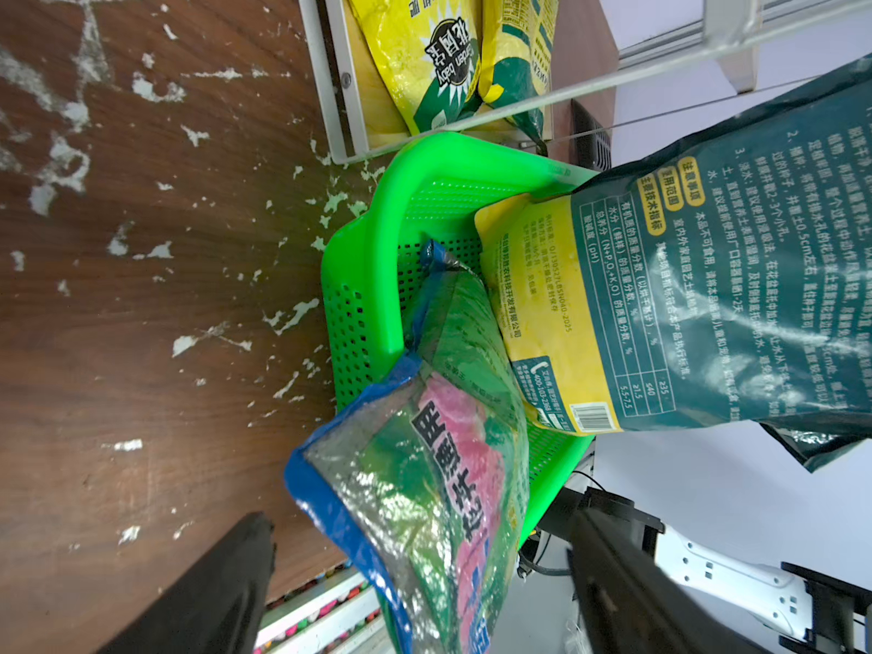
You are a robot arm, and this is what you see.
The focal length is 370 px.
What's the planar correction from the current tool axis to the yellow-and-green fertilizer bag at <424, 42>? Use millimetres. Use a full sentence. The in-plane displacement from the gripper axis to the yellow-and-green fertilizer bag at <424, 42> amounts to 5 mm right and 130 mm up.
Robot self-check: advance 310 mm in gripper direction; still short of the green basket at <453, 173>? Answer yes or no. no
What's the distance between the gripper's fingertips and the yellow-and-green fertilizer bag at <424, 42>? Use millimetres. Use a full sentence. The Euclidean distance from the gripper fingertips to the yellow-and-green fertilizer bag at <424, 42> is 247 mm.
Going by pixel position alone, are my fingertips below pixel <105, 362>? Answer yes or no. Yes.
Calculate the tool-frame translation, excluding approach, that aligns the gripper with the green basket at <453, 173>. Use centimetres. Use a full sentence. To center the green basket at <453, 173> on the tool axis, the gripper moves 2.0 cm right and 6.6 cm up.
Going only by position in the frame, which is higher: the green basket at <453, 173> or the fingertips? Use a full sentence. In the frame, the green basket at <453, 173> appears higher than the fingertips.
